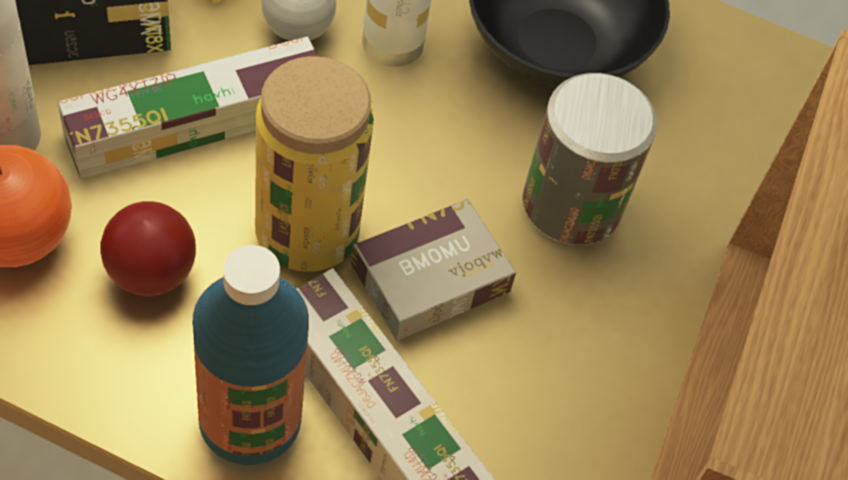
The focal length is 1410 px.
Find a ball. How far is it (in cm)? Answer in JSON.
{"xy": [148, 248], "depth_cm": 90.1}
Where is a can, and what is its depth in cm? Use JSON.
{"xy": [588, 158], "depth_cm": 91.8}
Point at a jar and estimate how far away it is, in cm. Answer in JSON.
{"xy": [311, 162], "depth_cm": 86.0}
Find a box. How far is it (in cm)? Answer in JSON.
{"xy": [171, 110], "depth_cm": 98.5}
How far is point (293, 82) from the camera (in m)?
0.867
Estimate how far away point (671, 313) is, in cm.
98.6
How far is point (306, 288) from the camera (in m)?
0.915
